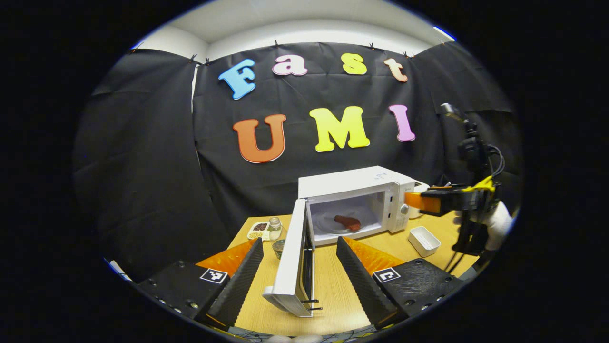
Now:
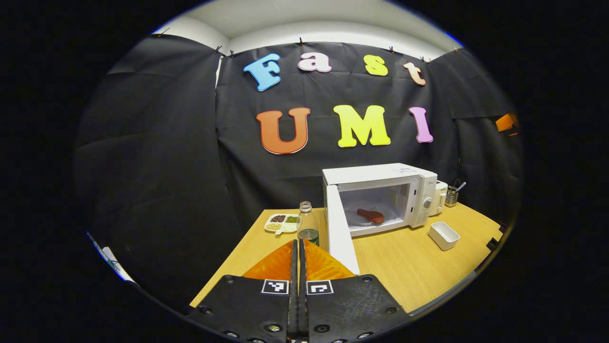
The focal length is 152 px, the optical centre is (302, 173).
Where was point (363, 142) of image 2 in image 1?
[341, 145]
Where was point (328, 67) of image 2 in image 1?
[304, 70]
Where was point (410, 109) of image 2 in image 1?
[390, 108]
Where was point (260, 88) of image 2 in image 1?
[235, 97]
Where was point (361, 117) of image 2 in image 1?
[339, 120]
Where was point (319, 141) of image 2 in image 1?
[296, 147]
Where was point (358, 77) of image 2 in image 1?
[336, 78]
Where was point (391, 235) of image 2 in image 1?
[369, 240]
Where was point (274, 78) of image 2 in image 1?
[249, 85]
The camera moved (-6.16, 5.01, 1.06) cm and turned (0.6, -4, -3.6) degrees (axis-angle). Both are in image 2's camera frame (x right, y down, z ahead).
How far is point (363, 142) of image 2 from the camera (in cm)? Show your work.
In image 1: (341, 145)
Lens distortion: too large to triangulate
Depth by eye ≈ 85.4 cm
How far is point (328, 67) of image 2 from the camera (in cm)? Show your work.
In image 1: (304, 70)
Lens distortion: too large to triangulate
Depth by eye ≈ 77.5 cm
